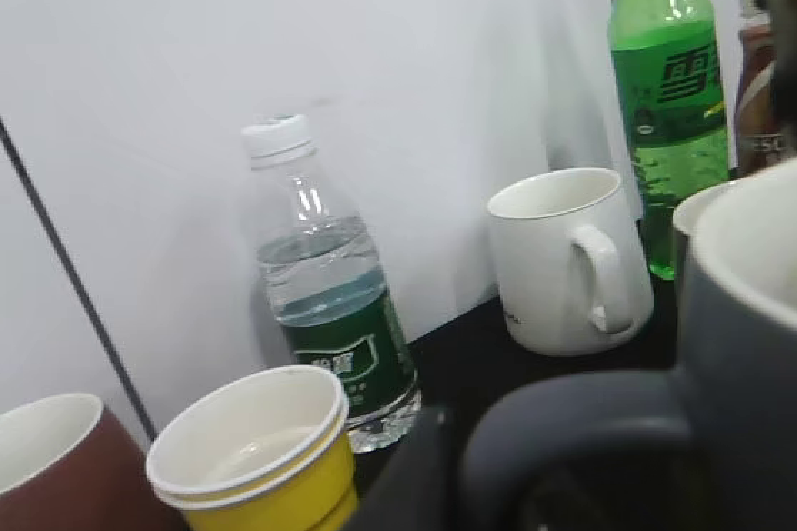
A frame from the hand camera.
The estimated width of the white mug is 82 mm.
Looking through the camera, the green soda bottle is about 392 mm away.
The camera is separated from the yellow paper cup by 219 mm.
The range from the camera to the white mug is 370 mm.
